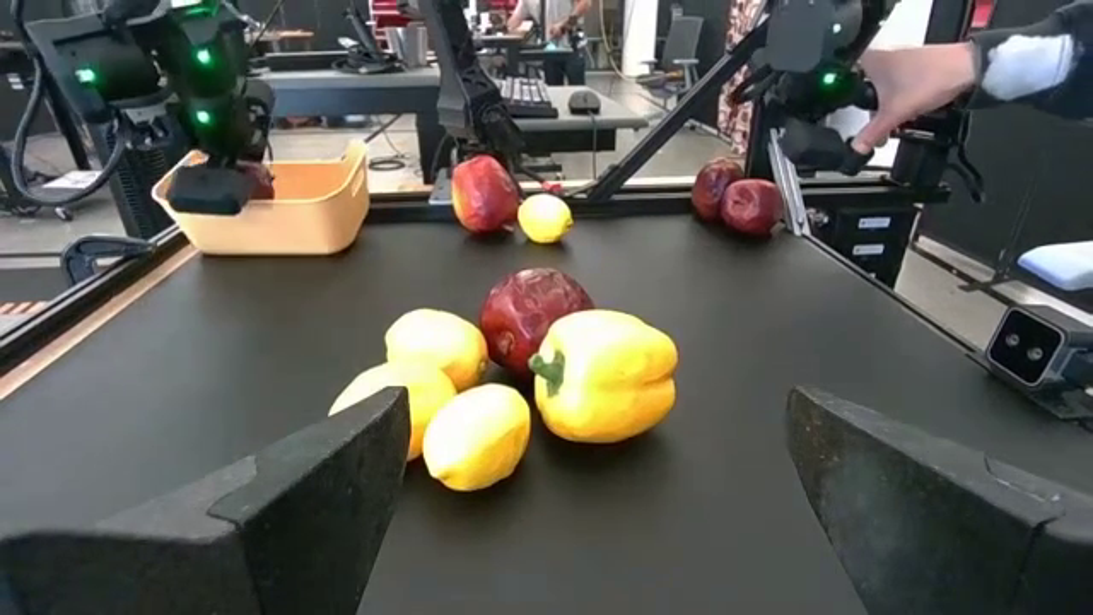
Write the position of the yellow bell pepper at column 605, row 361 relative to the camera as x, y, z, in centimetres, using the axes x right, y down, z forward.
=> (2.9, 2.6, 30.2)
Locate the yellow lemon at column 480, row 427 in 3D relative to the camera. Output x, y, z in centimetres, where the axes are x right, y down, z forward.
=> (-3.7, 6.0, 28.9)
